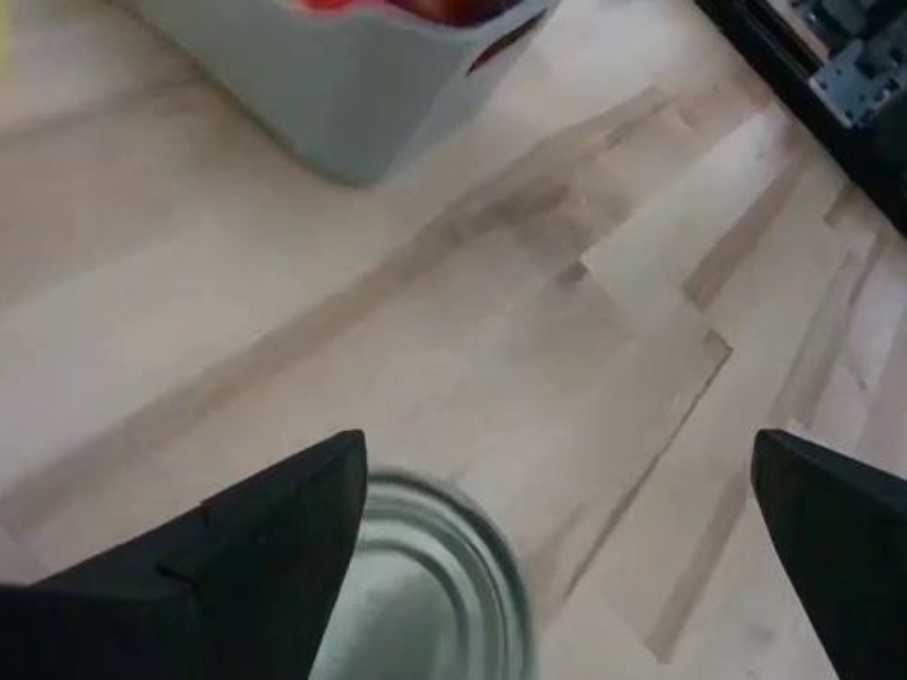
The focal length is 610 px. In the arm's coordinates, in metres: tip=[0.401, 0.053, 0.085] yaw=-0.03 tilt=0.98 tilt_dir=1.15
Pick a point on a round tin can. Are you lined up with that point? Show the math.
Round tin can: at (431, 614)
Where the gripper would land if it went straight down: (384, 554)
Offset right in the image ≈ 0.016 m
Offset up in the image ≈ -0.016 m
Image right, in the arm's axes = (cos(yaw), sin(yaw)) = (cos(-0.03), sin(-0.03)) = (1.000, -0.030)
Image up, in the arm's axes = (-sin(yaw), cos(yaw)) = (0.030, 1.000)
Move = offset right * image right + offset up * image up = 0.016 * (1.000, -0.030) + (-0.016) * (0.030, 1.000) = (0.016, -0.016) m
Goal = tip + move = (0.401, 0.053) + (0.016, -0.016) = (0.417, 0.037) m
Distance to move = sqrt(0.016^2 + (-0.016)^2) = 0.023 m
Lined up (within 0.02 m)? 0.023 >= 0.02, so no
